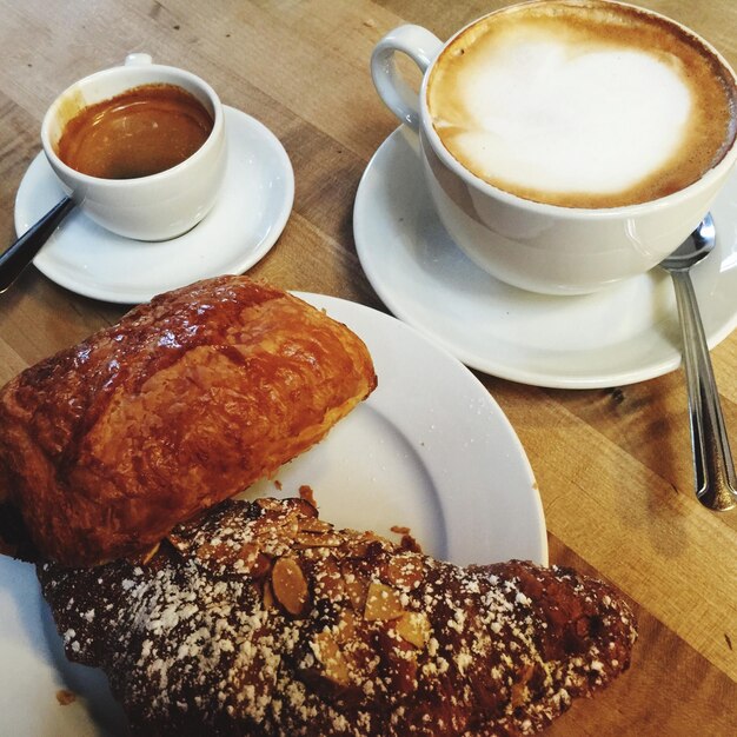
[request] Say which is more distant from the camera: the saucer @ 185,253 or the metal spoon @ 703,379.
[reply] The saucer is deeper.
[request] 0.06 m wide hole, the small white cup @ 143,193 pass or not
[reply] No.
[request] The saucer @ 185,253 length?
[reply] Roughly 0.117 m.
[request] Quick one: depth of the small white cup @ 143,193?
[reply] I'd say 0.434 m.
